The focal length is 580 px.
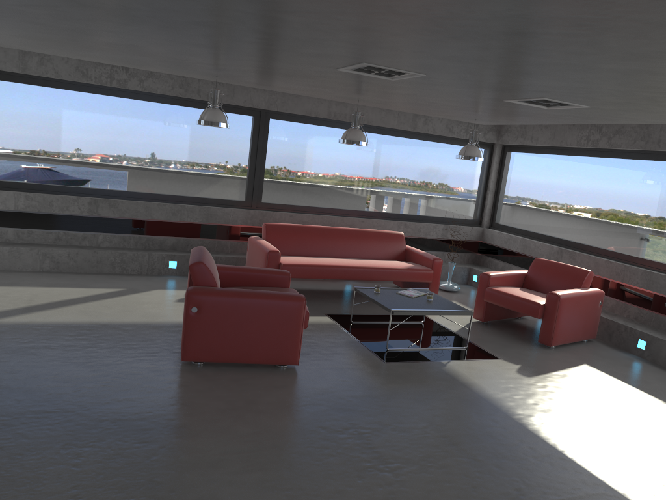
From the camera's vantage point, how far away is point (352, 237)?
8470mm

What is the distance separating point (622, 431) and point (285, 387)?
2748 millimetres

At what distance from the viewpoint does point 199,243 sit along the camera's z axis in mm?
8472

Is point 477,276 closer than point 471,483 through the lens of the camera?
No

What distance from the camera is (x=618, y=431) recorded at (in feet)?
15.3

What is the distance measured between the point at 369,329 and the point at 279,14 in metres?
4.19

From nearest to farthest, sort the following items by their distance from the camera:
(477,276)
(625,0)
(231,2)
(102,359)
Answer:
(625,0)
(231,2)
(102,359)
(477,276)

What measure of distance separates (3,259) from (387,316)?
489 cm

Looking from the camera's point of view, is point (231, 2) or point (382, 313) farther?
point (382, 313)

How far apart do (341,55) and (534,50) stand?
4.81 feet

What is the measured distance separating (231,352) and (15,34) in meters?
3.46

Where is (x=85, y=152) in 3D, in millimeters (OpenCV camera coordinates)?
(-3349, -1316, 7805)

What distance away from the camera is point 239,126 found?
335 inches

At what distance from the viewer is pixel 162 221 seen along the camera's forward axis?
27.0 ft

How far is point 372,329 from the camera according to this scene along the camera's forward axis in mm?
6688

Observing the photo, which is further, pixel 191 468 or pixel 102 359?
pixel 102 359

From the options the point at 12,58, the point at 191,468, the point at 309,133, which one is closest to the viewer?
the point at 191,468

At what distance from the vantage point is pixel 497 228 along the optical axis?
10.2 m

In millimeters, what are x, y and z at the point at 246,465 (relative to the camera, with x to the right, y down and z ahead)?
(-530, 1311, 3517)

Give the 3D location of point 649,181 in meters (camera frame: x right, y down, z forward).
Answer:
(4.12, -0.89, 7.51)

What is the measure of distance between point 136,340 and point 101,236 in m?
3.07

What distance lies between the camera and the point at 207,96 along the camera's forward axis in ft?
26.6

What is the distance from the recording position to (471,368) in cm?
575
